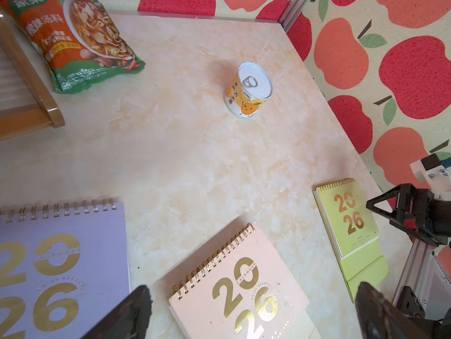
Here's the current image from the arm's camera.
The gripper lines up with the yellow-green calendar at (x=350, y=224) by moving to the right.
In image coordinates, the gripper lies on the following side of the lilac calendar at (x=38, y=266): right.
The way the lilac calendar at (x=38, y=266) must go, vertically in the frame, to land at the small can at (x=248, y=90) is up.
